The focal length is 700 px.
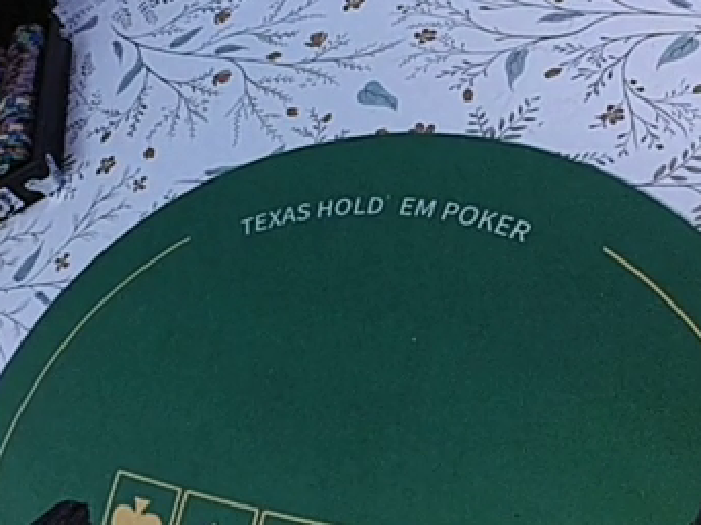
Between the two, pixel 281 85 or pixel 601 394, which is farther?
pixel 281 85

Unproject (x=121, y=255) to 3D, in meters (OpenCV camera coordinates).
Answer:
(-0.143, -0.003, 0.424)

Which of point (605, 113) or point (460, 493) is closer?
point (460, 493)

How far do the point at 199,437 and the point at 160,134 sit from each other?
22.9 centimetres

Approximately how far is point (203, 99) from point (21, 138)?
14.6 centimetres

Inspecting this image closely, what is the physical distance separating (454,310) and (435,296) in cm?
1.2

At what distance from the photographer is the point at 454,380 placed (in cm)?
30.5

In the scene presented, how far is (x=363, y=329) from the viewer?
0.335 m

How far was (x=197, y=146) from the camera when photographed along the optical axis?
0.450 metres

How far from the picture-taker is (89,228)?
45.2 cm

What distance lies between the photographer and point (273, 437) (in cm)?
32.5

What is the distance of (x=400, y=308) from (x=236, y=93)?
0.700ft

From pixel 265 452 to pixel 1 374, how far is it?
209mm

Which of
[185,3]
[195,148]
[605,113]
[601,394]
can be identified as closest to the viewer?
[601,394]

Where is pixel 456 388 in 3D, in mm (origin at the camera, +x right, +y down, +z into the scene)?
(46, 56, 303)

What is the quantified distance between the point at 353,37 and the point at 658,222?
0.241 m

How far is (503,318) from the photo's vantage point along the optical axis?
1.019ft

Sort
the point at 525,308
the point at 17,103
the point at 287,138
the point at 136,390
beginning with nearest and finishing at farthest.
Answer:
the point at 525,308, the point at 136,390, the point at 287,138, the point at 17,103

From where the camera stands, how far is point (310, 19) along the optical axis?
0.475 meters

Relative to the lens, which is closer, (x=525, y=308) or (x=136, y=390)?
(x=525, y=308)

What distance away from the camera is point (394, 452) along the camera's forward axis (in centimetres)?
29.9

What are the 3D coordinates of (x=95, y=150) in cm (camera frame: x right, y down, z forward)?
(-19.1, -8.0, 49.4)

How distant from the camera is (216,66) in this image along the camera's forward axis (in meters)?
0.488
